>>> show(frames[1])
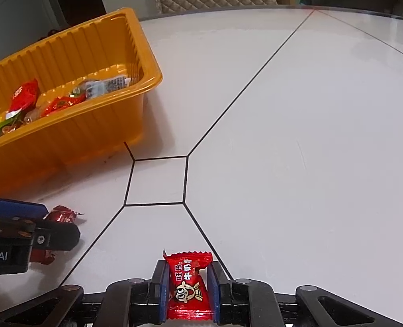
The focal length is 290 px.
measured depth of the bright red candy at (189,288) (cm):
13.0
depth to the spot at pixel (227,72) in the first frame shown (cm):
31.8
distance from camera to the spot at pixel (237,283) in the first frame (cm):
9.8
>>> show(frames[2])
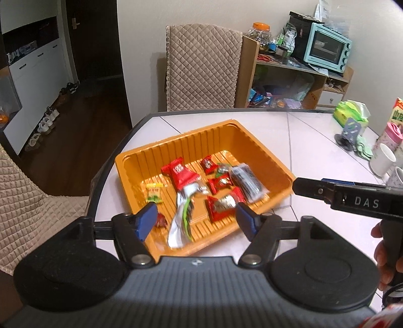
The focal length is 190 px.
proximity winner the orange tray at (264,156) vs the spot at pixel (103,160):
orange tray at (264,156)
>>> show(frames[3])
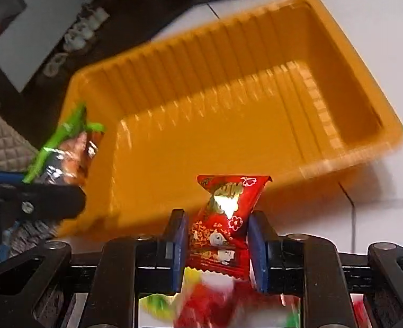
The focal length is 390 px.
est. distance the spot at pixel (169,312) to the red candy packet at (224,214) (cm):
16.2
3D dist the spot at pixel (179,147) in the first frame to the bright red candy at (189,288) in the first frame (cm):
13.8
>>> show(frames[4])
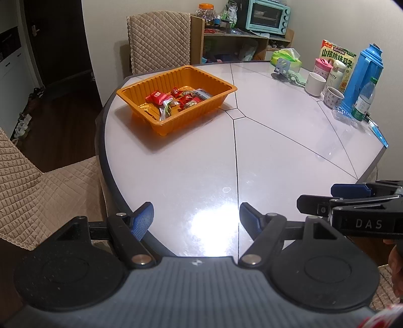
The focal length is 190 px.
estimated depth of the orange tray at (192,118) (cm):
47.8
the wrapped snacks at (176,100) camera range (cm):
54.9
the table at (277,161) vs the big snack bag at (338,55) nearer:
table
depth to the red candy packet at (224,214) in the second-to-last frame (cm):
14.3
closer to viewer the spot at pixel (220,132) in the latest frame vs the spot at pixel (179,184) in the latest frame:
spot at pixel (179,184) in the latest frame
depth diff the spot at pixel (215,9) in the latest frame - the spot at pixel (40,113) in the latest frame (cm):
-54.7
